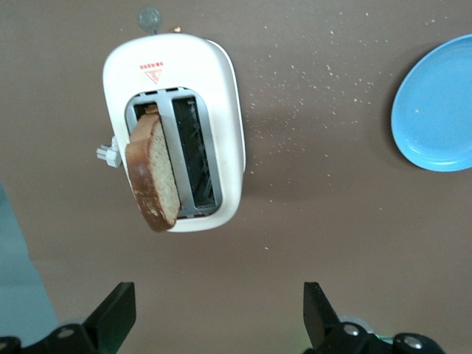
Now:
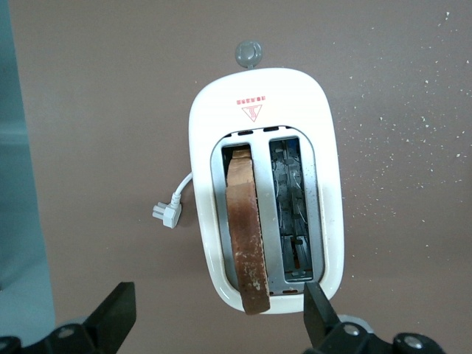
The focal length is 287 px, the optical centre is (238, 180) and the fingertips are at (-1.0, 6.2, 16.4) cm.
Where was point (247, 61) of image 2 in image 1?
[148, 27]
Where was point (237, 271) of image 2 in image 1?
[138, 203]
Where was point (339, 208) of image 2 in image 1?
[233, 152]
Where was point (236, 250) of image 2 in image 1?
[135, 189]
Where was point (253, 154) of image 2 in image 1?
[159, 110]
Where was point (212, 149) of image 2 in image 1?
[125, 107]
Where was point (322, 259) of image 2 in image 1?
[220, 191]
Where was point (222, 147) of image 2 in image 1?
[134, 105]
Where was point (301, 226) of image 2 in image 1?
[205, 166]
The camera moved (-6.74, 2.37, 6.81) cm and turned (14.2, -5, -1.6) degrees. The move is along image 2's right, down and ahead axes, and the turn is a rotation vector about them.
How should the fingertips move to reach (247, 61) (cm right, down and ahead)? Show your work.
Match in image 1: (148, 27)
Lens distortion: small
Without the rotation = (148, 27) rotated by (-14.2, 5, 1.6) degrees = (185, 110)
Parallax in x = 185 - 247 = -62 px
Pixels from centre = 185 - 238 = -53 px
Depth = (focal length * move right - pixels from centre * move ahead) / parallax = (287 * (-6.74) - (-53) * 6.81) / (-62) = (-1934.38 - (-360.93)) / (-62) = -1573.45 / (-62) = 25.4 cm
Right of the camera = (x - centre x) * depth / focal length = (247 - 238) * 25.4 / 287 = 0.8 cm
Down from the camera = (y - centre y) * depth / focal length = (61 - 180) * 25.4 / 287 = -10.5 cm
Offset = (right, down, depth) - fingertips = (0.8, -10.5, 25.4) - (-1.0, 6.2, 16.4) = (1.8, -16.7, 9.0) cm
Between the fingers? no
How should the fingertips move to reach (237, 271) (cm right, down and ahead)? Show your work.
Match in image 1: (138, 203)
Lens distortion: small
Without the rotation = (138, 203) rotated by (-14.2, 5, 1.6) degrees = (160, 273)
Parallax in x = 160 - 237 = -77 px
Pixels from centre = 160 - 238 = -78 px
Depth = (focal length * move right - pixels from centre * move ahead) / parallax = (287 * (-6.74) - (-78) * 6.81) / (-77) = (-1934.38 - (-531.18)) / (-77) = -1403.2 / (-77) = 18.2 cm
Right of the camera = (x - centre x) * depth / focal length = (237 - 238) * 18.2 / 287 = -0.1 cm
Down from the camera = (y - centre y) * depth / focal length = (271 - 180) * 18.2 / 287 = 5.8 cm
Offset = (right, down, depth) - fingertips = (-0.1, 5.8, 18.2) - (-1.0, 6.2, 16.4) = (0.9, -0.4, 1.8) cm
Between the fingers? no
